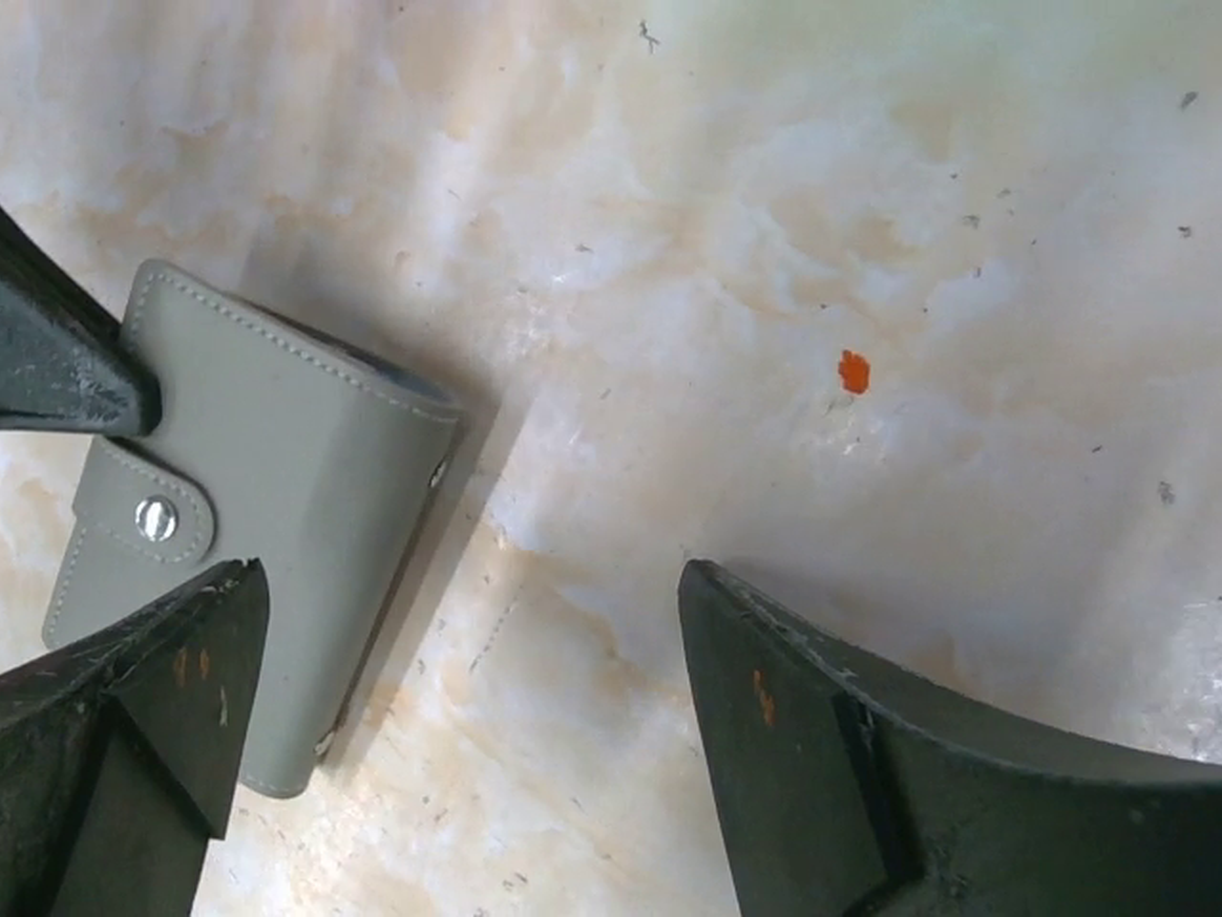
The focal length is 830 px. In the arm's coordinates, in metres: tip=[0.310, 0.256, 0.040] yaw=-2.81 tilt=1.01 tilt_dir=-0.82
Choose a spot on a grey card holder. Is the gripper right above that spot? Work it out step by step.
Grey card holder: at (283, 469)
Going straight down, the gripper lands at: (537, 565)
Error right in the image ≈ -0.045 m
Error up in the image ≈ 0.020 m
Image right, in the arm's axes = (cos(yaw), sin(yaw)) = (cos(-2.81), sin(-2.81)) = (-0.946, -0.326)
Image up, in the arm's axes = (-sin(yaw), cos(yaw)) = (0.326, -0.946)
Move = error right × image right + error up × image up = -0.045 × (-0.946, -0.326) + 0.020 × (0.326, -0.946) = (0.049, -0.004) m
Goal = tip + move = (0.310, 0.256) + (0.049, -0.004) = (0.359, 0.252) m
Length of the move = √(0.049² + (-0.004)²) = 0.049 m
Lined up (within 0.02 m)? 0.049 ≥ 0.02, so no
